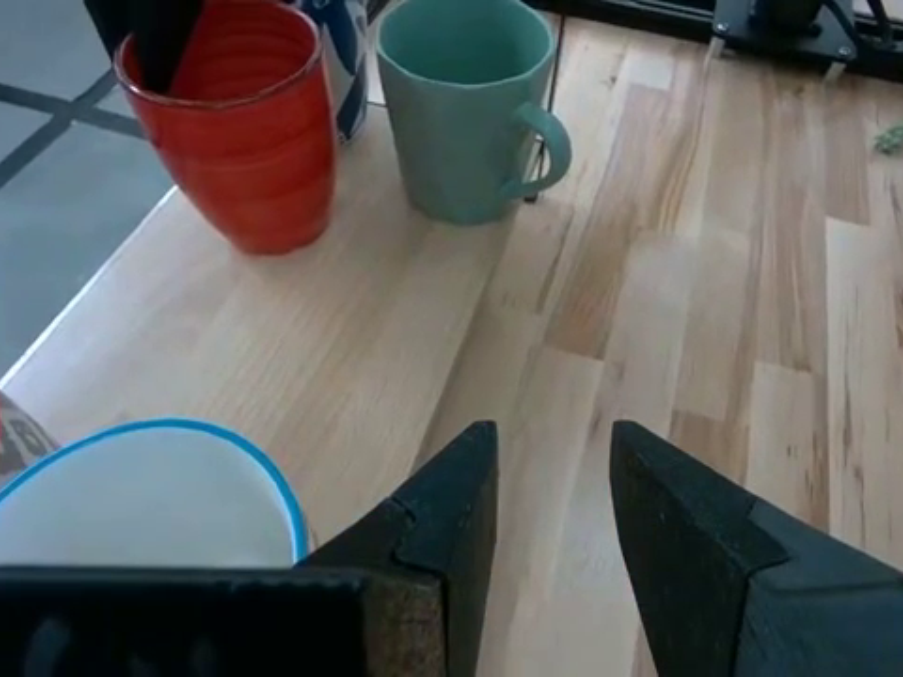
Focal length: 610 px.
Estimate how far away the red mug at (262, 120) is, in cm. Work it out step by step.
Real size ≈ 7.8 cm
Edges: (165, 163), (325, 93)
Size in the image = sqrt((325 - 165)^2 + (163 - 93)^2) = 175 px
Distance from the camera = focal length * real size / size in the image = 610 * 7.8 / 175 = 27.2 cm
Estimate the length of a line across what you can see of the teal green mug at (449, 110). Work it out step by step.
Real size ≈ 7.5 cm
Edges: (393, 120), (543, 96)
Size in the image = sqrt((543 - 393)^2 + (120 - 96)^2) = 152 px
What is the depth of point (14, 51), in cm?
192.6
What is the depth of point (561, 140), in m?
0.28
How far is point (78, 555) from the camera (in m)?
0.15
